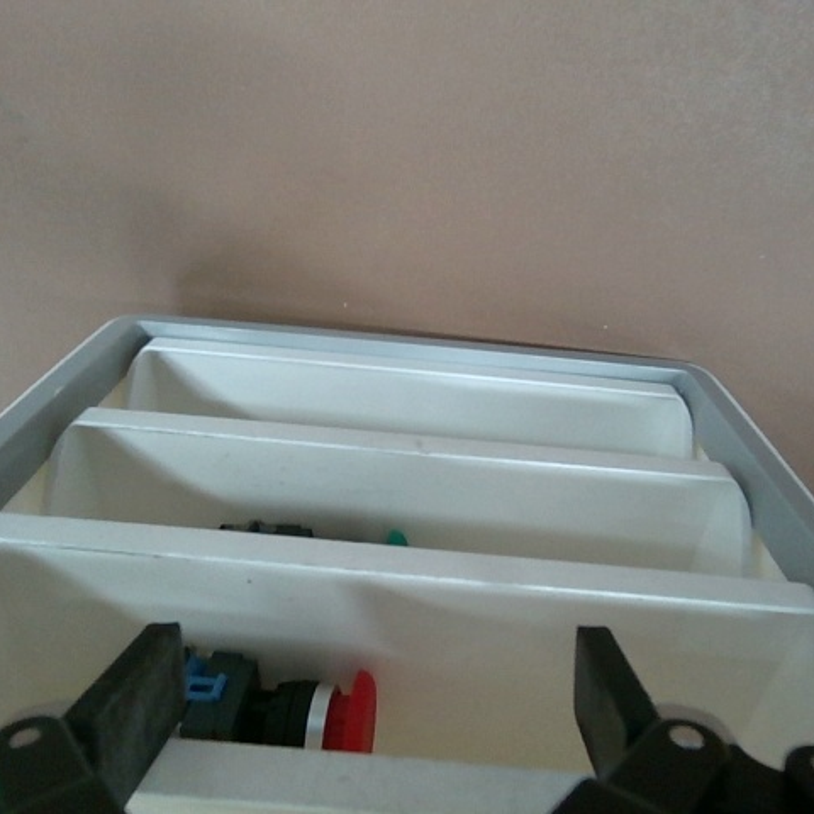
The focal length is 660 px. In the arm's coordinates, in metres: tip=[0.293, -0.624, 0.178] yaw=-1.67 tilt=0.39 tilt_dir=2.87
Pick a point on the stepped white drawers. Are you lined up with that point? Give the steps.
Stepped white drawers: at (384, 594)
Spot straight below the gripper: (381, 662)
Error right in the picture ≈ -0.003 m
Error up in the picture ≈ -0.001 m
Picture right, in the arm's axes = (cos(yaw), sin(yaw)) = (cos(-1.67), sin(-1.67)) = (-0.099, -0.995)
Picture up, in the arm's axes = (-sin(yaw), cos(yaw)) = (0.995, -0.099)
Move = error right × picture right + error up × picture up = -0.003 × (-0.099, -0.995) + (-0.001) × (0.995, -0.099) = (-0.001, 0.003) m
Goal = tip + move = (0.293, -0.624) + (-0.001, 0.003) = (0.292, -0.621) m
Distance to move = √((-0.001)² + 0.003²) = 0.003 m
Lined up (within 0.02 m)? 0.003 < 0.02, so yes
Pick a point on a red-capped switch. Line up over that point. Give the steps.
Red-capped switch: at (299, 709)
Spot straight below the gripper: (381, 662)
Error right in the picture ≈ -0.029 m
Error up in the picture ≈ -0.039 m
Picture right, in the arm's axes = (cos(yaw), sin(yaw)) = (cos(-1.67), sin(-1.67)) = (-0.099, -0.995)
Picture up, in the arm's axes = (-sin(yaw), cos(yaw)) = (0.995, -0.099)
Move = error right × picture right + error up × picture up = -0.029 × (-0.099, -0.995) + (-0.039) × (0.995, -0.099) = (-0.036, 0.033) m
Goal = tip + move = (0.293, -0.624) + (-0.036, 0.033) = (0.257, -0.591) m
Distance to move = √((-0.036)² + 0.033²) = 0.049 m
Already lined up (within 0.02 m)? 0.049 ≥ 0.02, so no
